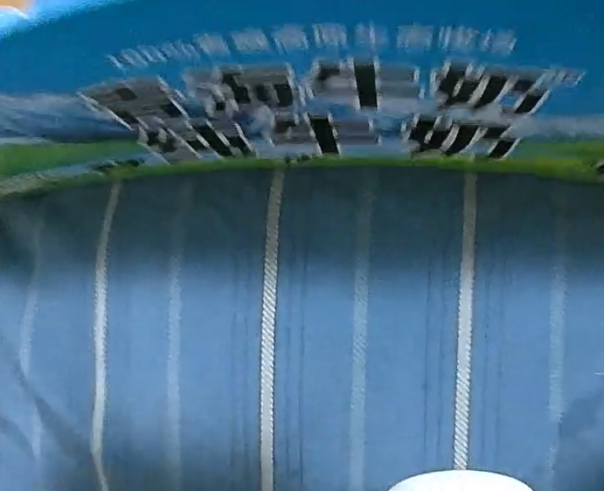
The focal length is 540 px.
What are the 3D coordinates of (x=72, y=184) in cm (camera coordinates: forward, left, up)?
(19.4, 8.9, 2.8)

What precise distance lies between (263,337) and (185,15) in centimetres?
10.9

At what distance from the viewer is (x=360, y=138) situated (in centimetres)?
15.3

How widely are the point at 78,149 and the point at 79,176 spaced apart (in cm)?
3.0

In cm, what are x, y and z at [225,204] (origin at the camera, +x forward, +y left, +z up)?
(18.5, 2.7, 1.5)

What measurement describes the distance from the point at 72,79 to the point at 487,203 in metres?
0.130

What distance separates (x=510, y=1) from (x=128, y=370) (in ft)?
0.525

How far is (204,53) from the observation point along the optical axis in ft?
0.348

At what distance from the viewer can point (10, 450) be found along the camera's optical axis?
184mm

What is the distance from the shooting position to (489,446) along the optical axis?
15.3 cm

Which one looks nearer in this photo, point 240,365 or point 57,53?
point 57,53

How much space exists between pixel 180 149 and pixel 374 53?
78mm

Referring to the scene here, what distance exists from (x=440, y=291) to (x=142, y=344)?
103mm

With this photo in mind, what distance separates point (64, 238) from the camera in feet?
0.642

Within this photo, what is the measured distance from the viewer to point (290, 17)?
0.093 metres

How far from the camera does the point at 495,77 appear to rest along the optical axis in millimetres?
107

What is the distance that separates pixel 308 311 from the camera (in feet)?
0.566

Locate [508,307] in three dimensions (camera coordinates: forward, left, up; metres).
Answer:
(0.161, -0.066, -0.019)

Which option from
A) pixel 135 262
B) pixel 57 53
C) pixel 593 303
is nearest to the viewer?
pixel 57 53

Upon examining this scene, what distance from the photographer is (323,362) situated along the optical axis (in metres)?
0.168

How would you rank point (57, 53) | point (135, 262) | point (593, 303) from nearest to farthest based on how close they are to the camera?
point (57, 53) < point (593, 303) < point (135, 262)

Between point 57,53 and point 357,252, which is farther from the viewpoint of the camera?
point 357,252
